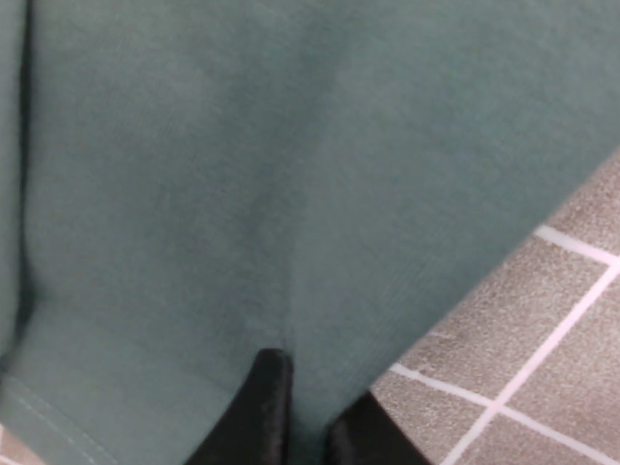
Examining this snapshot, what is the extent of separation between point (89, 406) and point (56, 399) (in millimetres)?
11

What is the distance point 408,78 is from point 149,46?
0.165 feet

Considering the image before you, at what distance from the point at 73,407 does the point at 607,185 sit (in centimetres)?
13.8

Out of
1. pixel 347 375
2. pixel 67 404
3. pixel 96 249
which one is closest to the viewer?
pixel 347 375

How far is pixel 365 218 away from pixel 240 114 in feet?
0.106

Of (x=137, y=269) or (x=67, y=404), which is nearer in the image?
(x=137, y=269)

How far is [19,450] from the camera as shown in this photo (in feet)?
0.651

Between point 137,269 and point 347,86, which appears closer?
point 347,86

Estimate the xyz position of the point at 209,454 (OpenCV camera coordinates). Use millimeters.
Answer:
(-12, 27, 80)

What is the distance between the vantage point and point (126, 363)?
0.163 meters

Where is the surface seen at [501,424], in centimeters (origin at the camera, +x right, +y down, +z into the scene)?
(4.6, 4.7, 16.1)

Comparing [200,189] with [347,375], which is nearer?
[347,375]

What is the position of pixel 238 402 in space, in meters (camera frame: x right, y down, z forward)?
(-0.010, 0.024, 0.093)

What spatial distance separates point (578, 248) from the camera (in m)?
0.134

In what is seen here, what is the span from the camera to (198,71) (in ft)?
0.418

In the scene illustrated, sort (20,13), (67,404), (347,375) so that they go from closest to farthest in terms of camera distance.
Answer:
(347,375), (20,13), (67,404)

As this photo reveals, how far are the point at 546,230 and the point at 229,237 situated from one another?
65mm

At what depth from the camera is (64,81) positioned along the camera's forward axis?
0.439 feet

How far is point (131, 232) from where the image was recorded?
0.145m

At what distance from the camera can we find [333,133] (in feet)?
0.410

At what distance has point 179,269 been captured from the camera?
0.147 m

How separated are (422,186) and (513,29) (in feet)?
0.100

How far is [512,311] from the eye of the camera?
145 millimetres
